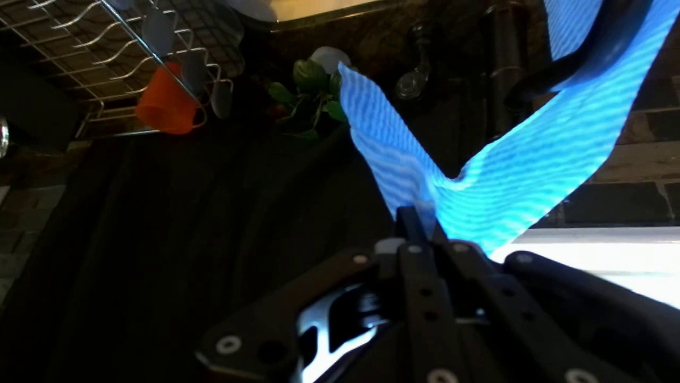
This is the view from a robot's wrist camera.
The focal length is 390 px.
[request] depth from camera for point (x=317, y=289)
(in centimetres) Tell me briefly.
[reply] The camera's distance to point (x=317, y=289) comes out to 10.5cm.
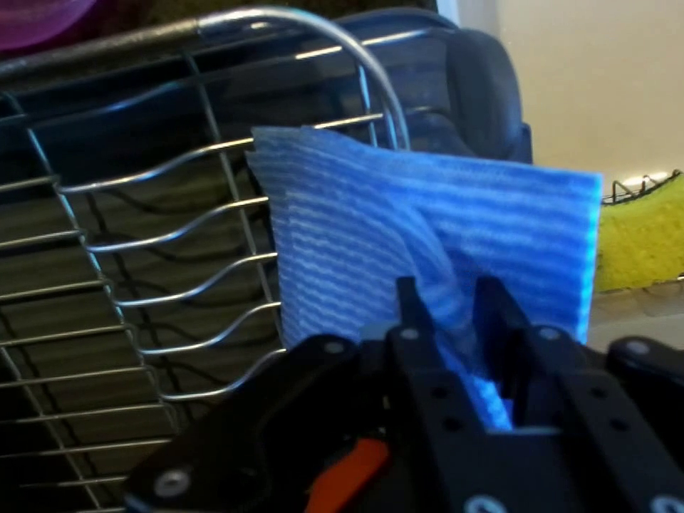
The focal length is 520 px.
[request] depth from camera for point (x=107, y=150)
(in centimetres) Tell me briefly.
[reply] The camera's distance to point (x=107, y=150) comes out to 26.5cm.
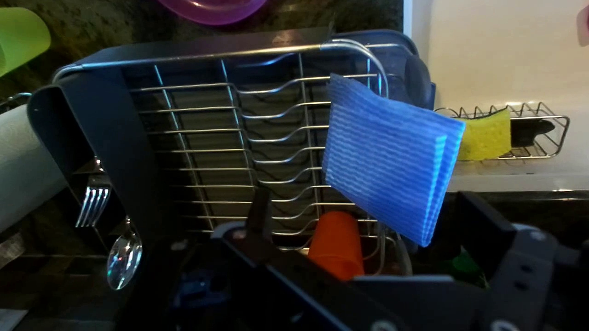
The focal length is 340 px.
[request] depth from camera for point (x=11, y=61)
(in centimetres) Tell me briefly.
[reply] The camera's distance to point (x=11, y=61) comes out to 41.0cm.
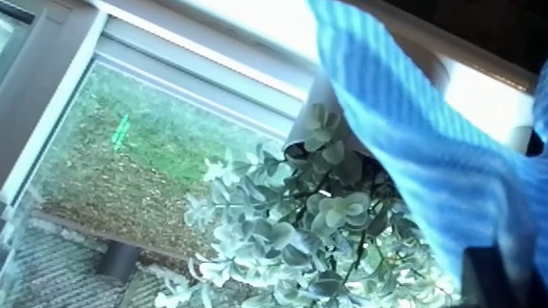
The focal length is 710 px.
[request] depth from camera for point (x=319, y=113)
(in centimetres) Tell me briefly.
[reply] The camera's distance to point (x=319, y=113) comes out to 39.7cm.
